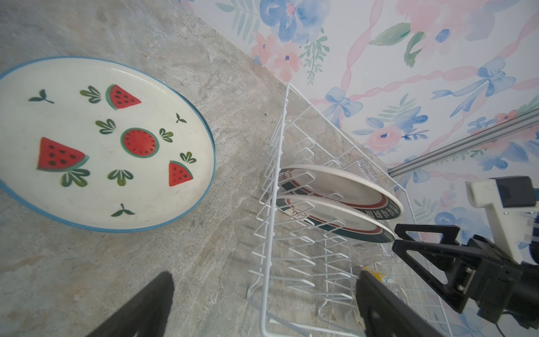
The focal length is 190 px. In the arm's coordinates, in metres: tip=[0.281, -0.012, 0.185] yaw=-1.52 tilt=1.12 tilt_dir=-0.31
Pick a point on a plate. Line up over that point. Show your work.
Plate: at (107, 158)
Going straight down, the gripper lands at: (173, 289)
Error right in the image ≈ -0.100 m
Error up in the image ≈ 0.114 m
Image right, in the arm's axes = (cos(yaw), sin(yaw)) = (cos(-1.52), sin(-1.52)) = (0.051, -0.999)
Image up, in the arm's axes = (-sin(yaw), cos(yaw)) = (0.999, 0.051)
Move = error right · image right + error up · image up = -0.100 · (0.051, -0.999) + 0.114 · (0.999, 0.051) = (0.109, 0.106) m
Goal = tip + move = (0.281, -0.012) + (0.109, 0.106) = (0.390, 0.094) m
Distance to move = √(0.109² + 0.106²) = 0.152 m
Lined up to begin with (within 0.02 m)? 0.152 ≥ 0.02, so no
